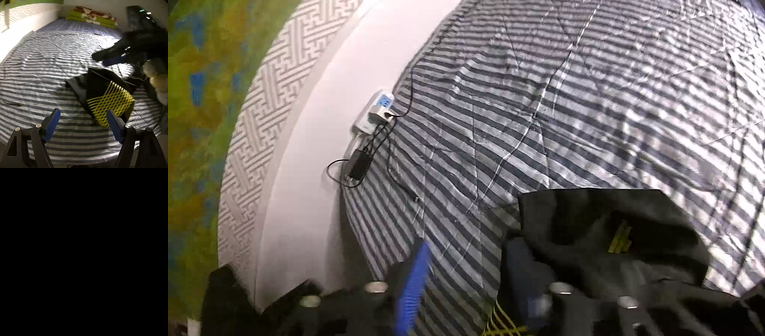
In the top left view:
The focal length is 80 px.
The point at (x=67, y=144) and the striped bedspread at pixel (x=44, y=72): which of them is farther from the lens? Use a full sentence.
Answer:
Out of the point at (x=67, y=144) and the striped bedspread at pixel (x=44, y=72), the one further from the camera is the striped bedspread at pixel (x=44, y=72).
Find the real distance, not the image one, between the striped bedspread at pixel (x=44, y=72) and the point at (x=67, y=144). Use a full sentence.
Answer:
The striped bedspread at pixel (x=44, y=72) and the point at (x=67, y=144) sit about 31.1 cm from each other.
I'm checking: the point at (x=39, y=104) further than 19 cm from the camera? Write 1 for yes and 0 for no.
Answer:
1
Which is further off, the point at (x=60, y=83) or the point at (x=145, y=55)? Use a full sentence.
Answer:
Between the point at (x=145, y=55) and the point at (x=60, y=83), the one that lies farther from the camera is the point at (x=60, y=83).
Distance of the point at (x=77, y=83) from the lens? Use a full sentence.
Answer:
Along the camera's viewing axis, the point at (x=77, y=83) is 31.2 cm out.
What's the distance to the point at (x=61, y=106) from the camera position? Use a full sentence.
Answer:
Measured from the camera, the point at (x=61, y=106) is 26.4 cm away.
